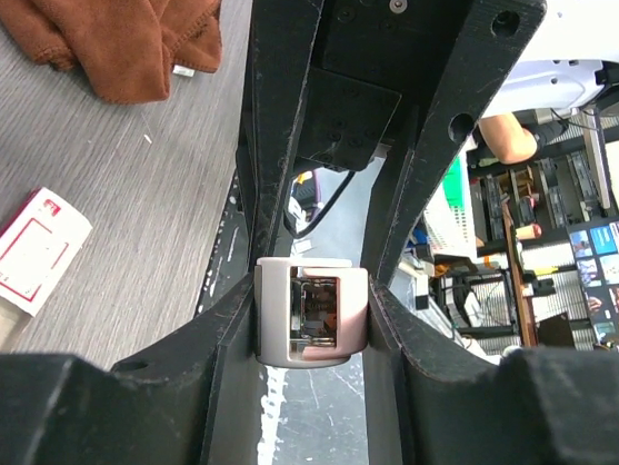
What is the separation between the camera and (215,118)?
1.430 feet

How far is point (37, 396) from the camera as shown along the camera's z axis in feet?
0.109

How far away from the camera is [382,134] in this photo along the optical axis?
0.153 m

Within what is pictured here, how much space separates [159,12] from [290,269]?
0.296 metres

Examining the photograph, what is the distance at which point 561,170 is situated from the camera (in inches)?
195.91

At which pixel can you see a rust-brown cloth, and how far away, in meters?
(117, 19), 0.299 meters

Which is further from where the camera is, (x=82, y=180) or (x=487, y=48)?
(x=82, y=180)

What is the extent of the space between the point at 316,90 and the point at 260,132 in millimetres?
25

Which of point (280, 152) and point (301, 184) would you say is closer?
point (280, 152)

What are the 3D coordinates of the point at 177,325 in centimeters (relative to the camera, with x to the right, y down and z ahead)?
(-10.3, 7.2, 34.0)

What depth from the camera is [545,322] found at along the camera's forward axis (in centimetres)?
271.8

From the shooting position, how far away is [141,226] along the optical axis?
331 millimetres

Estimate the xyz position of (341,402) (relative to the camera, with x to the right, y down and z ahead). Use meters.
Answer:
(0.039, 0.203, 0.520)

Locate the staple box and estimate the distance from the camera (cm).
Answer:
[21, 255], 24.3 cm

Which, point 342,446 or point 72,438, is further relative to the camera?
point 342,446

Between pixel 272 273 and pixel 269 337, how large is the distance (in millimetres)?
16

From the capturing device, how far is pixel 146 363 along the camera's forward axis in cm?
7.3

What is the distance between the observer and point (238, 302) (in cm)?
11.2

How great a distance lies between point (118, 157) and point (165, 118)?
6.8 cm
